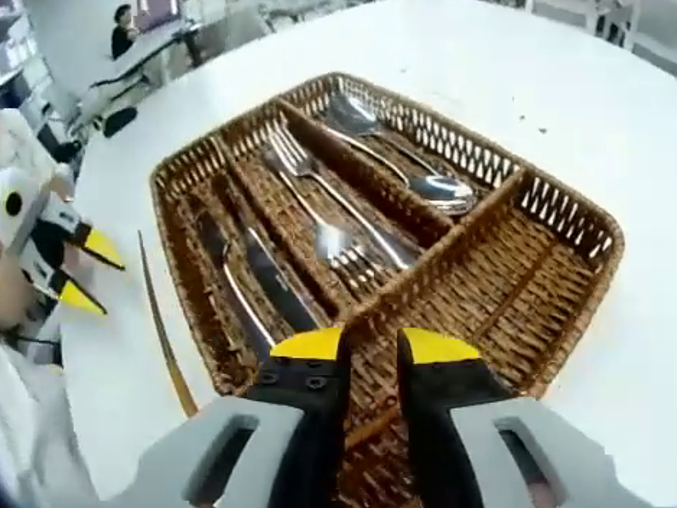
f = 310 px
how far away is the spot at pixel <425, 146> from the camera in this shot
In centimetres, please. Roughly is fine. Number only.
27
Let me know the depth of the spot at pixel <412, 235>. In centimetres, please. Roughly is fine. Number only.
22
How far back from the lens is the spot at pixel <173, 414>? In centimetres, please. Roughly is fine. Number only.
18
How far away does the spot at pixel <354, 282> sit from the point where this was shot? In centimetres, please. Roughly is fine. Number only.
21
The spot at pixel <560, 153> to the spot at pixel <425, 64>, how far? In centimetres, please. Roughly is fine. Number only.
27
Order the spot at pixel <560, 153> and the spot at pixel <425, 64> by distance to the camera: which is closest?
spot at pixel <560, 153>
